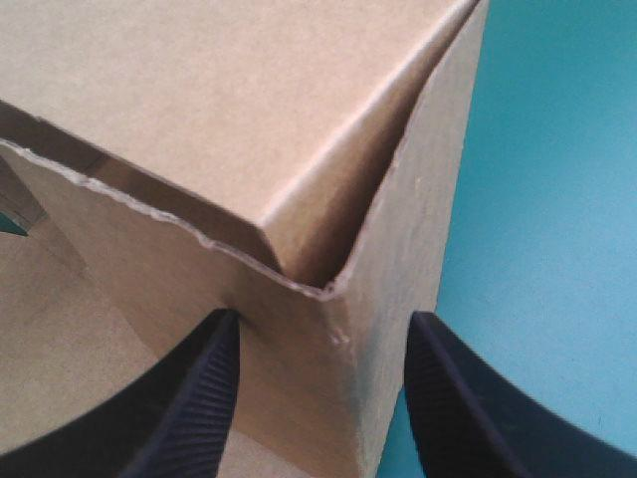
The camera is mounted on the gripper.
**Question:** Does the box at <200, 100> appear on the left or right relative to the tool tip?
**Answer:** left

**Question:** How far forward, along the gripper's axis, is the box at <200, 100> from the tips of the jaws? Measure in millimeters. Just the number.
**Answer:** 6

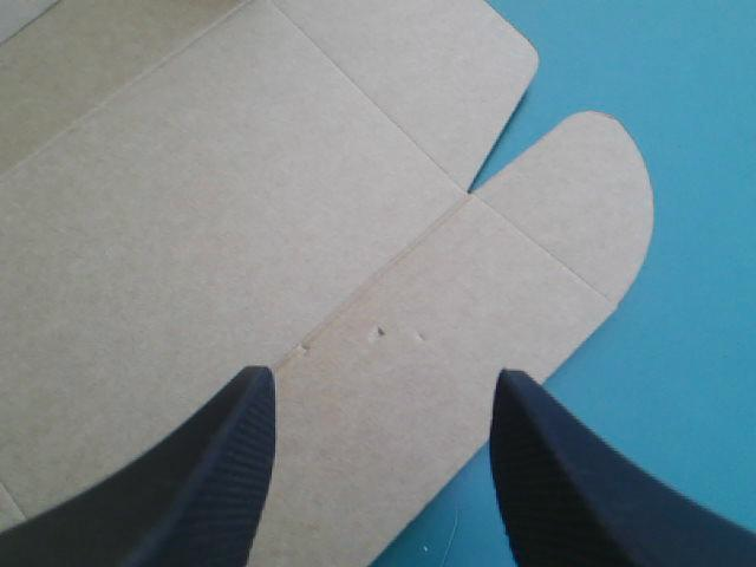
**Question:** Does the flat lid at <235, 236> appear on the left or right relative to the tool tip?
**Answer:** left

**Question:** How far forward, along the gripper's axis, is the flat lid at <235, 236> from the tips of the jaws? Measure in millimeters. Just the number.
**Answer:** 195

